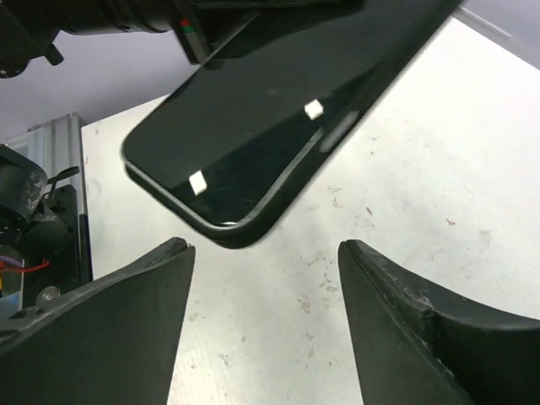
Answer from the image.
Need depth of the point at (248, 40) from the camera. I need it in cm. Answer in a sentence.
The depth of the point at (248, 40) is 15.2 centimetres.
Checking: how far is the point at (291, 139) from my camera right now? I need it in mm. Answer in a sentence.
The point at (291, 139) sits 117 millimetres from the camera.
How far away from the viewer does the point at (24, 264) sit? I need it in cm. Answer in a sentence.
The point at (24, 264) sits 47.0 centimetres from the camera.
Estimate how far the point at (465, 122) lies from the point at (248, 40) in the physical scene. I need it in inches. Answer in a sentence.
The point at (248, 40) and the point at (465, 122) are 18.0 inches apart.
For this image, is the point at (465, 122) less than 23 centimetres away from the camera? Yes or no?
no
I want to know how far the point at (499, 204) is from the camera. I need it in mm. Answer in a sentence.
The point at (499, 204) has a depth from the camera of 423 millimetres.
